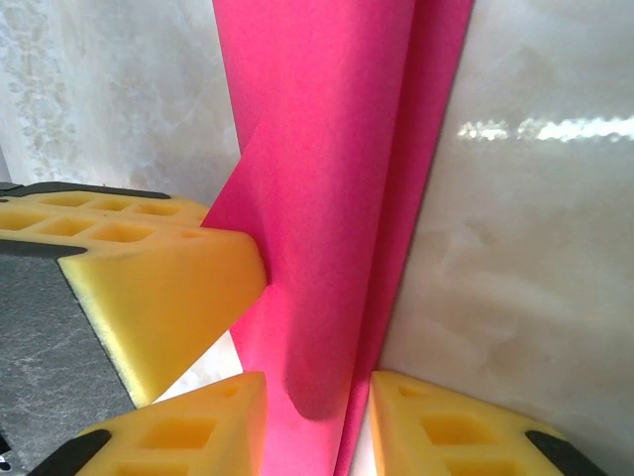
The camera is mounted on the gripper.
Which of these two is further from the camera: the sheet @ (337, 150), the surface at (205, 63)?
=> The surface at (205, 63) is further away.
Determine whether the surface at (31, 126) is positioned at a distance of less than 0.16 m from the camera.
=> No
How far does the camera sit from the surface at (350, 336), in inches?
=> It's about 3.4 in away.
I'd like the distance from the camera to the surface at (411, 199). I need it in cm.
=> Close to 7.1 cm.
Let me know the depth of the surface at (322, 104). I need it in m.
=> Somewhere near 0.067 m.
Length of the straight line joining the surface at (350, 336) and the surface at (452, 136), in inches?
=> Around 1.8 in.
